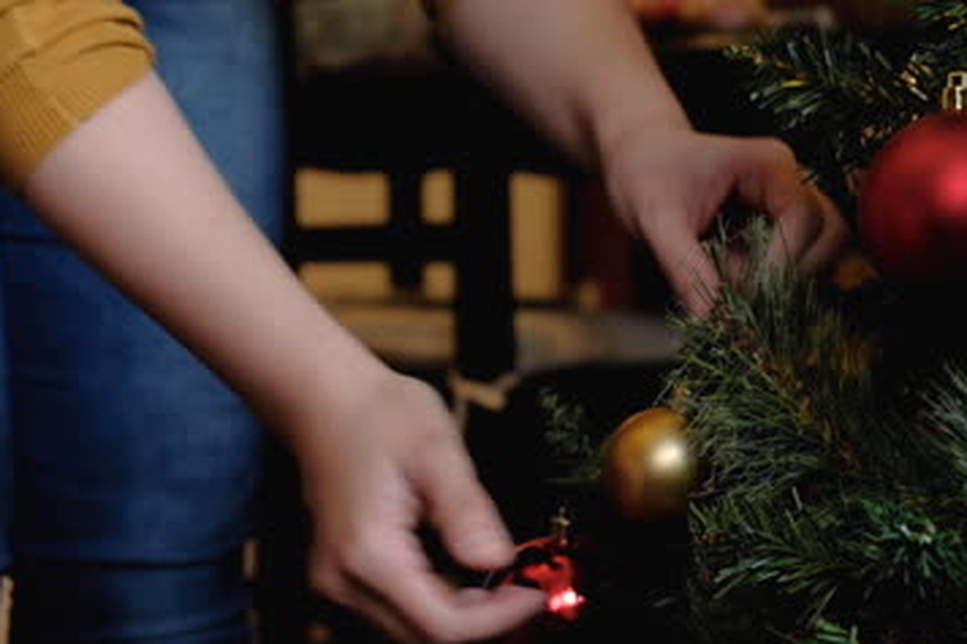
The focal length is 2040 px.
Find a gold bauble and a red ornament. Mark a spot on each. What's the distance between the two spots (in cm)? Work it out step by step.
Gold bauble: at (650, 466), depth ≈ 101.9 cm
Red ornament: at (938, 197), depth ≈ 91.5 cm
Difference in the image plane ≈ 17.8 cm
Depth difference = 101.9 - 91.5 = 10.4 cm
Distance = √(difference in the image plane² + depth difference²) = √(17.8² + 10.4²) = 20.6 cm
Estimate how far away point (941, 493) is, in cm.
93.9
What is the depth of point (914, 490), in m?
0.936
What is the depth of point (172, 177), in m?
1.003
